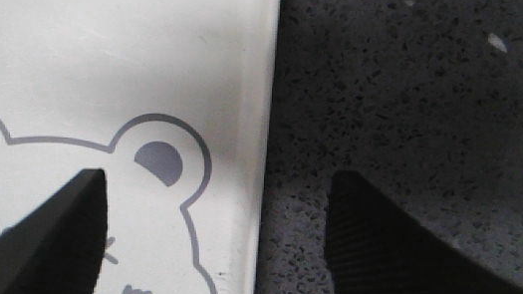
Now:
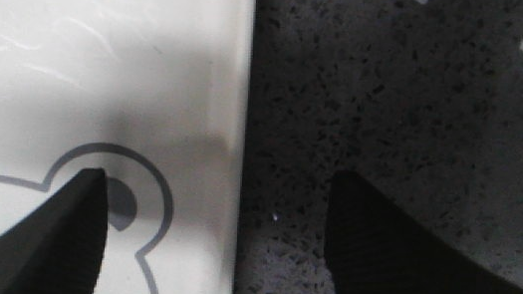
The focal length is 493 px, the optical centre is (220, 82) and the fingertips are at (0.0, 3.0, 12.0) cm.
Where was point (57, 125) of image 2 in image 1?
[122, 98]
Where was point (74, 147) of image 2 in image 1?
[135, 117]
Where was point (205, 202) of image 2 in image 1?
[237, 164]
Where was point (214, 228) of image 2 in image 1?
[244, 186]
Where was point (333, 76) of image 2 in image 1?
[340, 62]
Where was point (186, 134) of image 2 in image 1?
[223, 108]
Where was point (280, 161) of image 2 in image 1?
[297, 132]
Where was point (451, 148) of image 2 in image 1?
[436, 122]
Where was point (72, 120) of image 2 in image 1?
[134, 94]
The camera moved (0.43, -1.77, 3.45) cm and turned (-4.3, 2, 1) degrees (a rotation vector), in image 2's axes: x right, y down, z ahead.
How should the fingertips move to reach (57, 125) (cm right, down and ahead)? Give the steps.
Match in image 1: (122, 98)
Lens distortion: small
Corrected for the turn = (122, 98) rotated by (4.3, -2, -1) degrees = (104, 63)
Disparity in y = 63 − 125 = -62 px
Pixels from centre = 63 − 82 = -19 px
Depth = (focal length × move down − pixels from centre × move ahead) / disparity = (493 × (-1.77) − (-19) × 3.45) / (-62) = (-872.61 − (-65.55)) / (-62) = -807.06 / (-62) = 13.0 cm
Right of the camera = (x − centre x) × depth / focal length = (57 − 220) × 13.0 / 493 = -4.3 cm
Down from the camera = (y − centre y) × depth / focal length = (125 − 82) × 13.0 / 493 = 1.1 cm
From the fingertips = (right, down, depth) − fingertips = (-4.3, 1.1, 13.0) − (0.0, 3.0, 12.0) = (-4.3, -1.9, 1.0) cm
Would the fingertips close on that exact spot? no
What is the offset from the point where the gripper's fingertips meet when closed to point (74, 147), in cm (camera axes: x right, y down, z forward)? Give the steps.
Match in image 1: (135, 117)
Lens distortion: small
Corrected for the turn = (135, 117) rotated by (4.3, -2, -1) degrees = (118, 82)
Disparity in y = 82 − 147 = -65 px
Pixels from centre = 82 − 82 = 0 px
Depth = (focal length × move down − pixels from centre × move ahead) / disparity = (493 × (-1.77) − 0 × 3.45) / (-65) = (-872.61 − 0) / (-65) = -872.61 / (-65) = 13.4 cm
Right of the camera = (x − centre x) × depth / focal length = (74 − 220) × 13.4 / 493 = -4.0 cm
Down from the camera = (y − centre y) × depth / focal length = (147 − 82) × 13.4 / 493 = 1.8 cm
From the fingertips = (right, down, depth) − fingertips = (-4.0, 1.8, 13.4) − (0.0, 3.0, 12.0) = (-4.0, -1.2, 1.4) cm
Would the fingertips close on that exact spot? no
